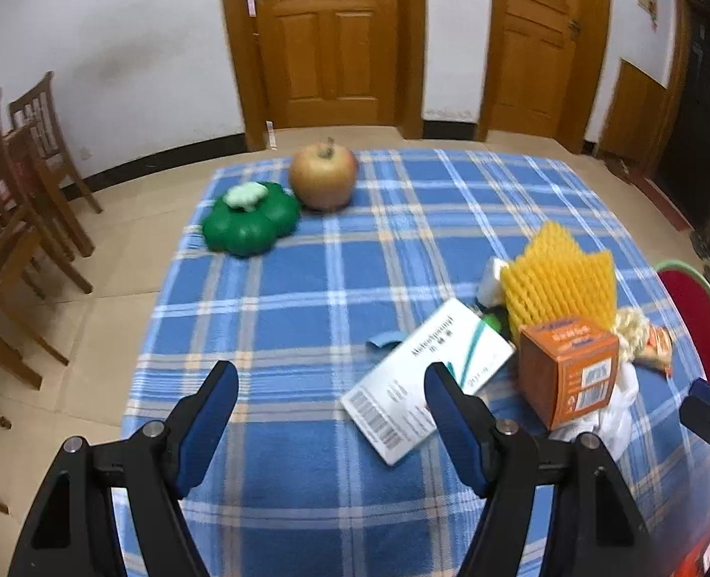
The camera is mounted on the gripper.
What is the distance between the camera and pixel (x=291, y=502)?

Roughly 139 mm

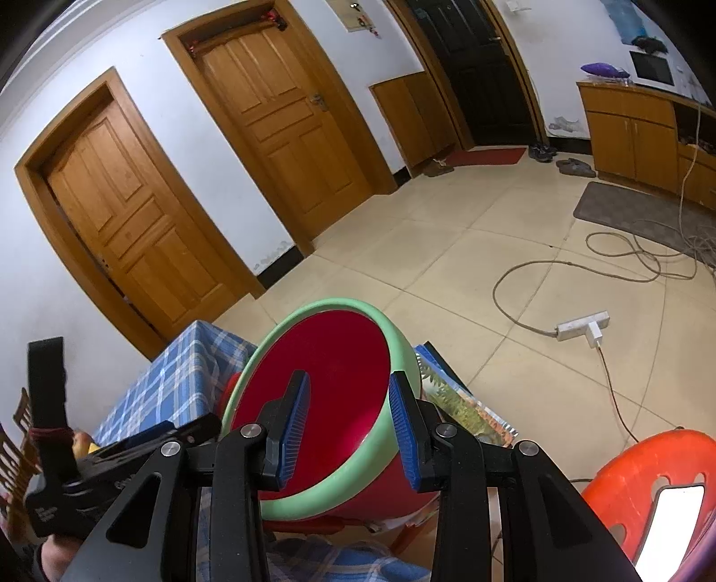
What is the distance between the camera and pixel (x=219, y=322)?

Roughly 1880 mm

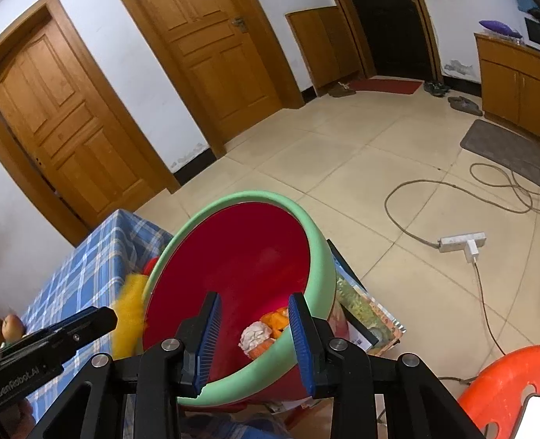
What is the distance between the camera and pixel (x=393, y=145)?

Roughly 1157 mm

